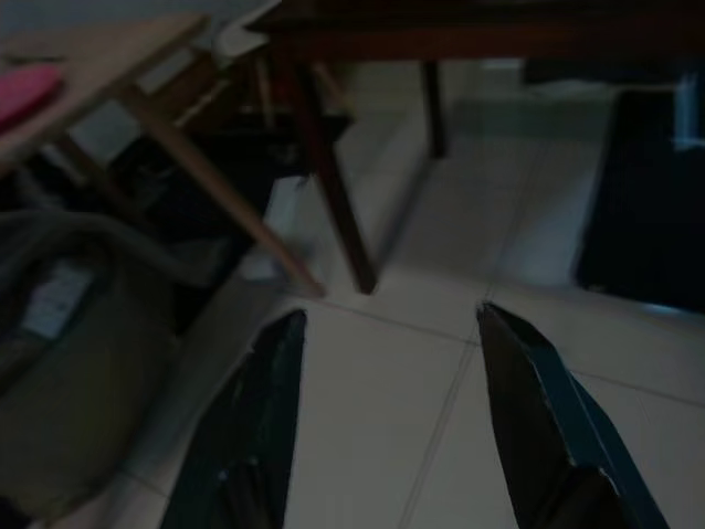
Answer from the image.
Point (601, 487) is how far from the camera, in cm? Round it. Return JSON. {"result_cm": 6}
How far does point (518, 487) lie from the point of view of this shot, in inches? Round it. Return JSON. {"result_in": 3}
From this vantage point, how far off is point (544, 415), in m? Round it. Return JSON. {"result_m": 0.08}
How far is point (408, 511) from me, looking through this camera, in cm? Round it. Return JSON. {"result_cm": 76}
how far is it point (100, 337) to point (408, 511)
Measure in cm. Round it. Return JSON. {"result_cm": 62}
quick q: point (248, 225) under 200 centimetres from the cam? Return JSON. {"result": true}
